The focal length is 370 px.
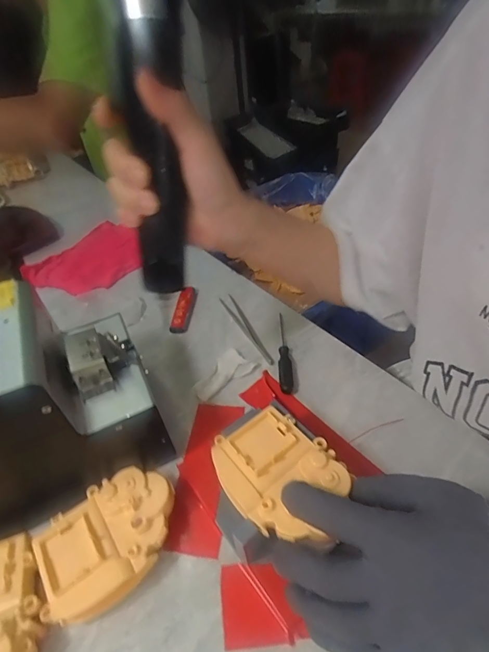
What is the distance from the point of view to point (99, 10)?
711mm

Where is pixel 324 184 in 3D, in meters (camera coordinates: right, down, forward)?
(0.187, -0.333, 0.872)

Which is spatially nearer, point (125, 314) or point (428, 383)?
point (428, 383)

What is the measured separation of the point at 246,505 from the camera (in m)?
0.24

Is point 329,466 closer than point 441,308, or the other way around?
point 329,466

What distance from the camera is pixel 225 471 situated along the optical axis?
10.24 inches

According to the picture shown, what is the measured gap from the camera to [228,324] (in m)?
0.45

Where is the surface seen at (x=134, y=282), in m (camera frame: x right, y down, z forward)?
(-0.154, -0.061, 0.523)

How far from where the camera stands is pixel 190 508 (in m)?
0.30

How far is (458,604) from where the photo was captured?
0.571 ft

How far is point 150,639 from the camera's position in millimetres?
243

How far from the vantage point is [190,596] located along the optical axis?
0.26 m

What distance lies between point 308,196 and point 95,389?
0.74 metres

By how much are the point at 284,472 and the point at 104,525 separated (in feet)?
0.45

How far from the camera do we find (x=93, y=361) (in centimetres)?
28.8

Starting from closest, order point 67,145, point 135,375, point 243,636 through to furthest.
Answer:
point 243,636, point 135,375, point 67,145

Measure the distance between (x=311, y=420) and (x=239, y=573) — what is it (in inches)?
5.46

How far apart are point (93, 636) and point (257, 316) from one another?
1.067ft

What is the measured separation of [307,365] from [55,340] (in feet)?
0.80

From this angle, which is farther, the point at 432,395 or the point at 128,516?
the point at 432,395

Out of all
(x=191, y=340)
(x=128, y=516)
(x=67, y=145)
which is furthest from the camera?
(x=67, y=145)

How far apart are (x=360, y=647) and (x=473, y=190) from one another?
272 mm

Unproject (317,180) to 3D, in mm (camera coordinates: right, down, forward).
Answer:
(176, -351, 894)
